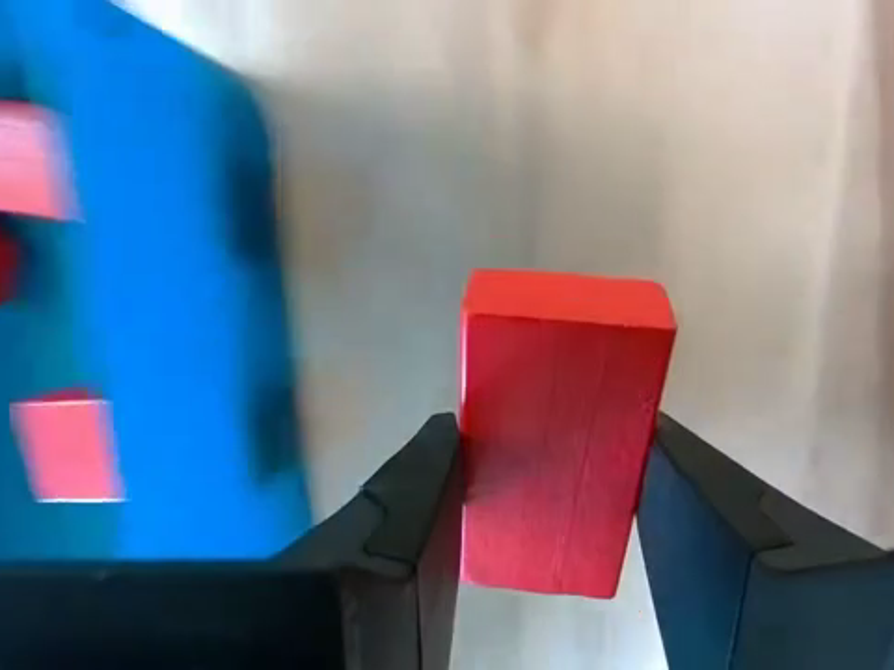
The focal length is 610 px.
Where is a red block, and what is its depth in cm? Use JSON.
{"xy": [567, 334], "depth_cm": 8.2}
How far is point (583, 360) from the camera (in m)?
0.084
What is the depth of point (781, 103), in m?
0.123
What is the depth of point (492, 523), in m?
0.100
